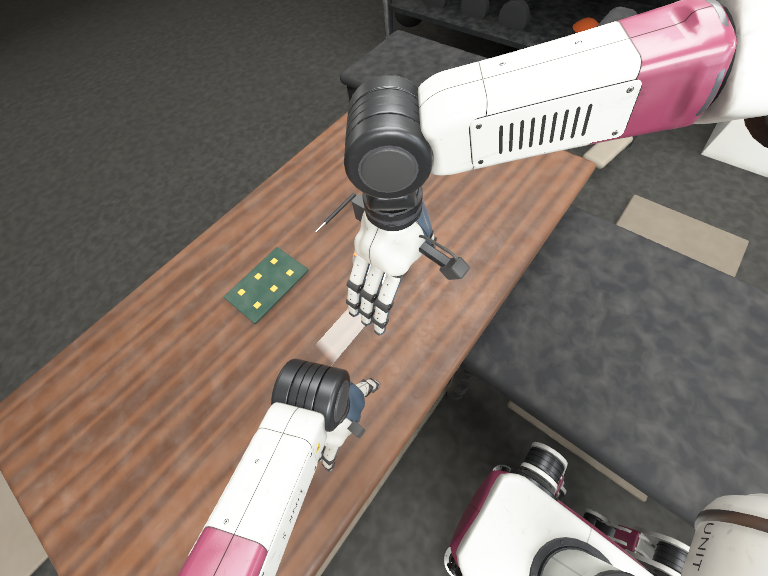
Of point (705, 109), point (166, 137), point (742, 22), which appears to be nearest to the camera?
point (742, 22)

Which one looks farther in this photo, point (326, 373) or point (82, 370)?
point (82, 370)

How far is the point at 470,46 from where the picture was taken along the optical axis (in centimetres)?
269.0

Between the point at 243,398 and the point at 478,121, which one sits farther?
the point at 243,398

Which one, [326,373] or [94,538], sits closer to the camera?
[326,373]

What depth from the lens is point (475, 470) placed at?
1324mm

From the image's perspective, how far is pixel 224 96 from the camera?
263.4 cm

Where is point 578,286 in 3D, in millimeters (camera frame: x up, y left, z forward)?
(4, -562, 982)

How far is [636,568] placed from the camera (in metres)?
0.73

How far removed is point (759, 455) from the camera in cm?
75.7

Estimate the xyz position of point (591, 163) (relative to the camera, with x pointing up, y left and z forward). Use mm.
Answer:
(381, -635, 1039)

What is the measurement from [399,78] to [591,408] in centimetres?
87.7

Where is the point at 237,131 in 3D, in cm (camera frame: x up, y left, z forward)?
(111.5, 104.3, 242.0)

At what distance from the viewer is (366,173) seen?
26.4 centimetres

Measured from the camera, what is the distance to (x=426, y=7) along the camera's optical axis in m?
2.28

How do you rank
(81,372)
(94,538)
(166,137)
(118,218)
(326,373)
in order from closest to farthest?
(326,373)
(94,538)
(81,372)
(118,218)
(166,137)

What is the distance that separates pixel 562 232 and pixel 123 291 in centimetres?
213.8

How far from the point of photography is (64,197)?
88.13 inches

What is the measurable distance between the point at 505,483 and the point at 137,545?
0.80 meters

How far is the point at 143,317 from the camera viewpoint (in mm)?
908

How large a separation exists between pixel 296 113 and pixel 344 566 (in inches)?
103.54

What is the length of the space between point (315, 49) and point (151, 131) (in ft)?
4.79

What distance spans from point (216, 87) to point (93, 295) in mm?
1858
